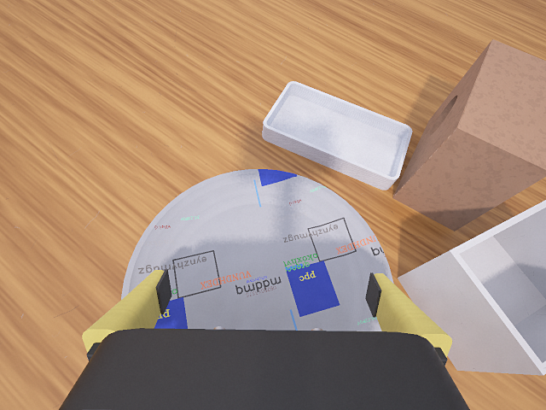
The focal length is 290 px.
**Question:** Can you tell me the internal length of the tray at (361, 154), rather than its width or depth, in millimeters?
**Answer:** 109

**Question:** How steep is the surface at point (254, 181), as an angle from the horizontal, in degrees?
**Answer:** 25

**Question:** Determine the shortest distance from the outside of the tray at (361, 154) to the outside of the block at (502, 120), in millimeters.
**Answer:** 5

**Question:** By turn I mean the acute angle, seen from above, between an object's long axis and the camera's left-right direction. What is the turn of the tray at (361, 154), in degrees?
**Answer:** 25

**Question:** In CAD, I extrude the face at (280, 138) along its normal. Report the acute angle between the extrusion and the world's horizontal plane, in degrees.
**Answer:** 1

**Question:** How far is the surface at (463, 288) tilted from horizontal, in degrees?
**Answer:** 90

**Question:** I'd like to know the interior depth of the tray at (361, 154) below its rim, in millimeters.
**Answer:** 13

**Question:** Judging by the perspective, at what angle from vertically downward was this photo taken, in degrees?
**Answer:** 28

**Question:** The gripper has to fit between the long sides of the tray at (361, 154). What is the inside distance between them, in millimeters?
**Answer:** 56

